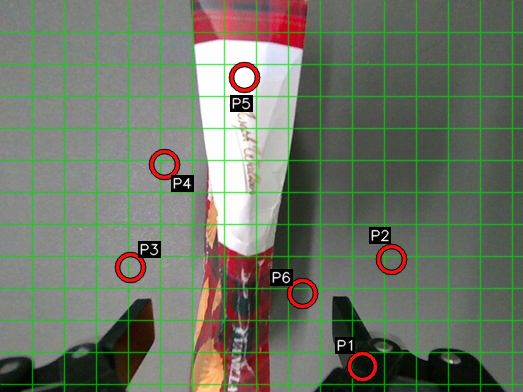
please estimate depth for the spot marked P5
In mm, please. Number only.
105
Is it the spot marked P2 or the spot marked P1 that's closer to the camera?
spot marked P1
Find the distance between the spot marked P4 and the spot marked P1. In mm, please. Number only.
173
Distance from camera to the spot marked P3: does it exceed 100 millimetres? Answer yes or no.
Yes.
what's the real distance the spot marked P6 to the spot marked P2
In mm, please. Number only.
72
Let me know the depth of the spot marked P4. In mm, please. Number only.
216
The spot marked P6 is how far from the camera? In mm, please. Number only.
239
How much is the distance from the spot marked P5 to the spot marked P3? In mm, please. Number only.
176
